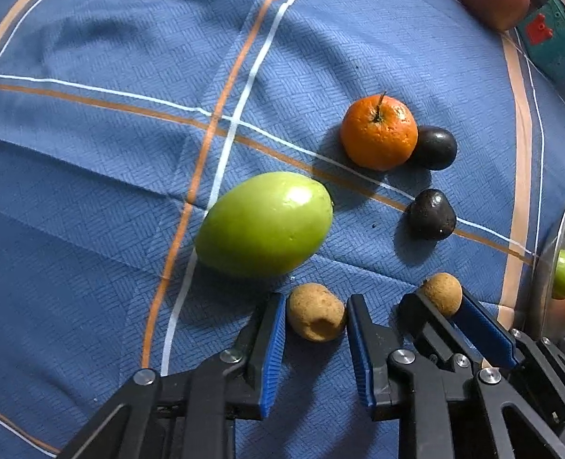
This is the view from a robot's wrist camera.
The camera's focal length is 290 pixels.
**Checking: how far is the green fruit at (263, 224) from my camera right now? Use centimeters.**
9.6 cm

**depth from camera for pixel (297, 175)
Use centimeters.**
10.8 cm

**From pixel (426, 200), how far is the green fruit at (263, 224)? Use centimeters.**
8.6 cm

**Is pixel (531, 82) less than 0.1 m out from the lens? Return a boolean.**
false

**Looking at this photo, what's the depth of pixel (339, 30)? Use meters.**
0.139 m

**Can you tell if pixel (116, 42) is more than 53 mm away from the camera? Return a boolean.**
true

